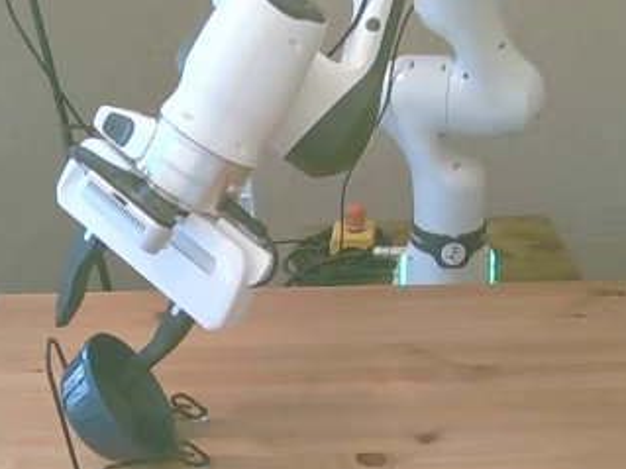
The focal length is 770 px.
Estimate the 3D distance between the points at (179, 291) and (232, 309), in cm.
4.8
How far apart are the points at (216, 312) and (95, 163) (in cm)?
16.9
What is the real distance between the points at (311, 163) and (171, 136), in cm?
14.3
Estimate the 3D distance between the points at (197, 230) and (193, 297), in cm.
5.4
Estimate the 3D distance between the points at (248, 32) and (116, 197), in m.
0.182
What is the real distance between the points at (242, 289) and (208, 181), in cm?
8.8
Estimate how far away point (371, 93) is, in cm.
67.9
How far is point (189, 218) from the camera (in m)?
0.617
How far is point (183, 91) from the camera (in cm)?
58.4
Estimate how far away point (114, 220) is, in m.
0.645
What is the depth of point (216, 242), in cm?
61.0
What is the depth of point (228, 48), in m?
0.557
